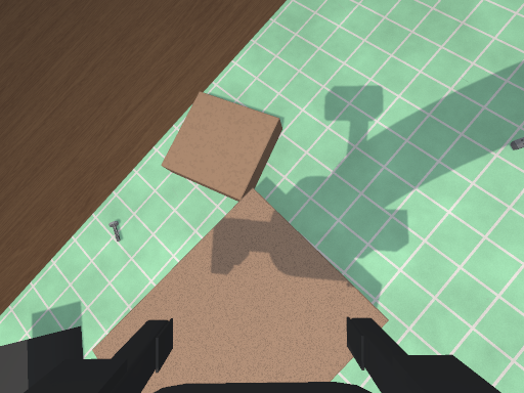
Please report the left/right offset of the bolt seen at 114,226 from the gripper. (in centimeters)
Left by 15.7 cm
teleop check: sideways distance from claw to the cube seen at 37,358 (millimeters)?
Left by 191 mm
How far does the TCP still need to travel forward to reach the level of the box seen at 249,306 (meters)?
0.072 m
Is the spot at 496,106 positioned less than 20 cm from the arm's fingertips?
No
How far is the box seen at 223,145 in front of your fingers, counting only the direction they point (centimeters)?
13.1 cm
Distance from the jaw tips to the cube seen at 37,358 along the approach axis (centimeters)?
10.0 cm
